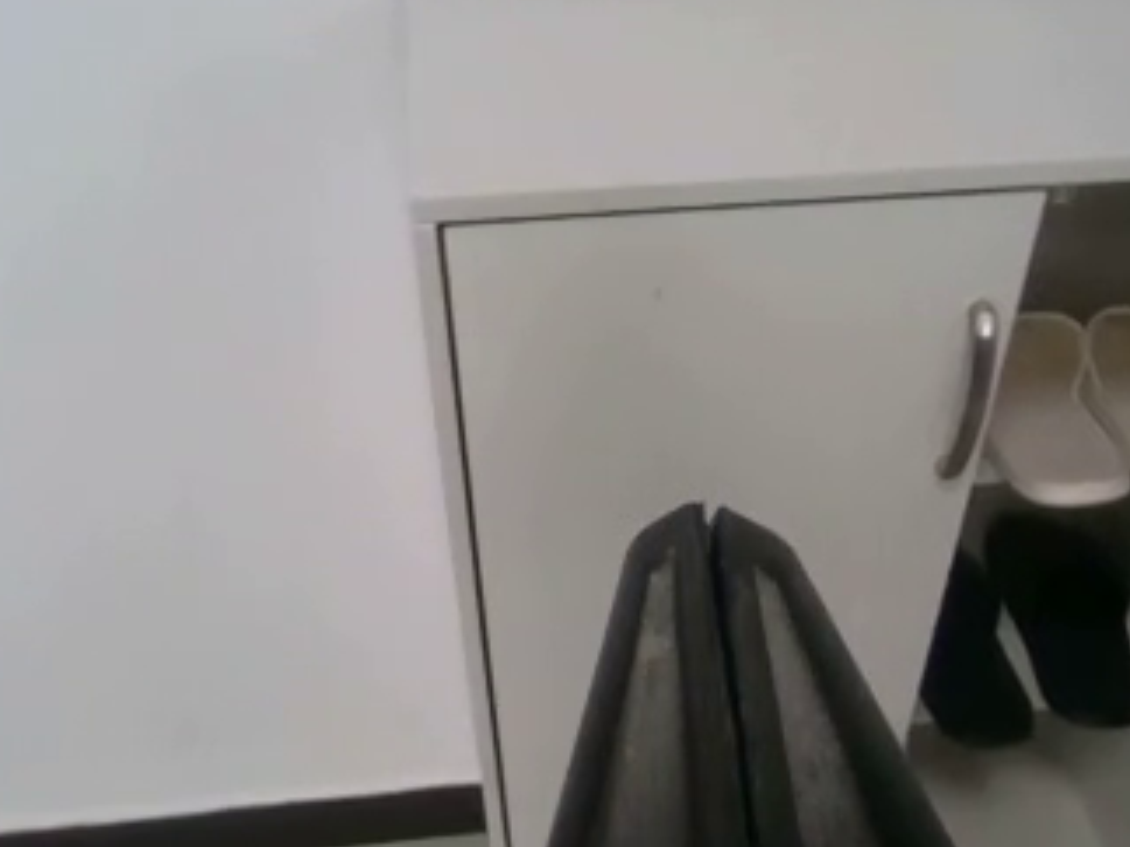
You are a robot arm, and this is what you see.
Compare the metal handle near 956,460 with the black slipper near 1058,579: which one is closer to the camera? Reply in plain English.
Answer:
Between the metal handle near 956,460 and the black slipper near 1058,579, the one that comes first in depth is the metal handle.
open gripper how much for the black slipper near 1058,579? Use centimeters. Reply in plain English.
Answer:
The black slipper near 1058,579 measures 8.3cm across.
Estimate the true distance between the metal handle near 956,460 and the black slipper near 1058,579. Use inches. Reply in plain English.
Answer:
The segment joining the metal handle near 956,460 and the black slipper near 1058,579 has a length of 14.3in.
